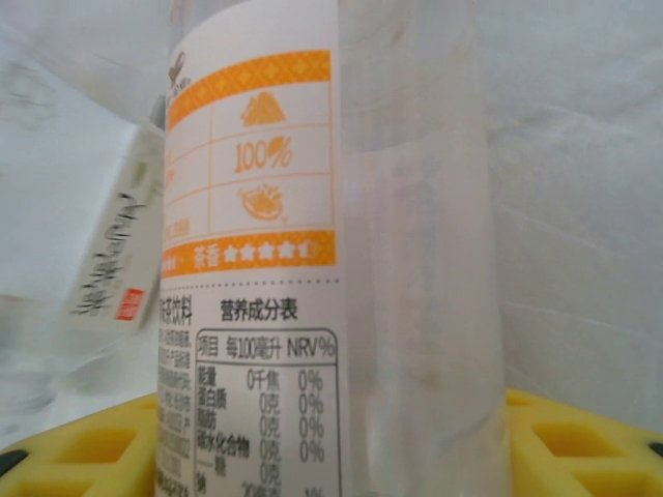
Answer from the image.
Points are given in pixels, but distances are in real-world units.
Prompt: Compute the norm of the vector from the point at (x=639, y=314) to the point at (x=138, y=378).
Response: 6.1 inches

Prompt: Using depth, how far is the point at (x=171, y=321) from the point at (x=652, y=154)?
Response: 5.0 inches

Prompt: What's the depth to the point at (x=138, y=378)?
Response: 5.7 inches

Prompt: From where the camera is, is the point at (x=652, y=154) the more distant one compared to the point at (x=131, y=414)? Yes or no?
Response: yes

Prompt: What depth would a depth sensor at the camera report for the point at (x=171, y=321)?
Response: 2.5 inches

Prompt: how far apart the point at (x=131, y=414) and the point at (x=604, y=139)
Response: 5.3 inches

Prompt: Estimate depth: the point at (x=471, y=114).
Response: 4.9 inches

